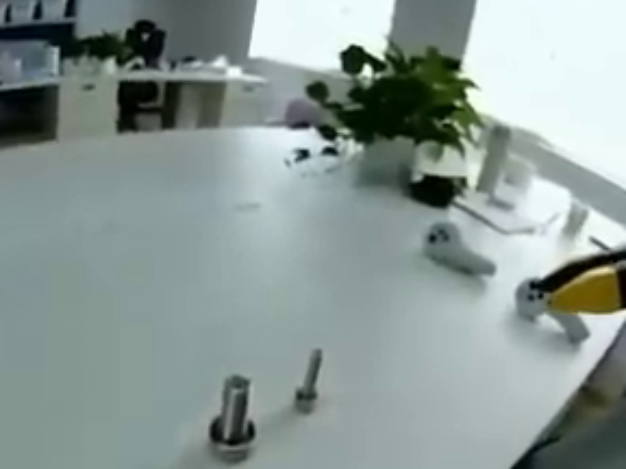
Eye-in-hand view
Next, the distance between the broad white oval counter located at <14, 311> and the thick steel threaded stud located at <233, 417>. No need to be exact. Use a full sentence. -> As the crow flies, the broad white oval counter located at <14, 311> to the thick steel threaded stud located at <233, 417> is 30 cm.
What is the Euclidean distance between the slimmer steel bolt located at <309, 385> and the spot at <159, 40>? No need to be exact. Use a full sentence. -> Between the slimmer steel bolt located at <309, 385> and the spot at <159, 40>, the distance is 437 cm.
What's the distance between the spot at <327, 305> and the spot at <435, 433>? No need to be exact. Reply in plain English. -> Straight-line distance, the spot at <327, 305> to the spot at <435, 433>: 22 cm.
